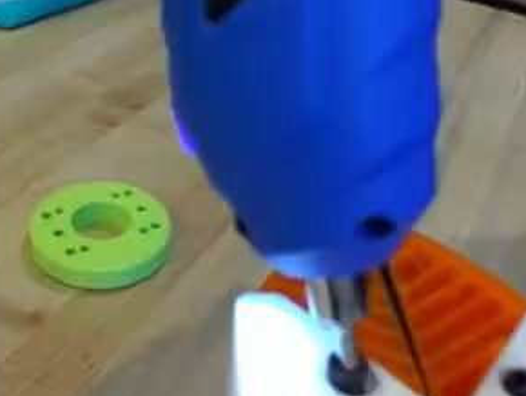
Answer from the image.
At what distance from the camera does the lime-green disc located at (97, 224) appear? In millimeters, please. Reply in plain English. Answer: The lime-green disc located at (97, 224) has a depth from the camera of 434 millimeters.
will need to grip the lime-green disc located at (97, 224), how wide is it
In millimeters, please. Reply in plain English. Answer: Side to side, the width of the lime-green disc located at (97, 224) is about 86 millimeters.
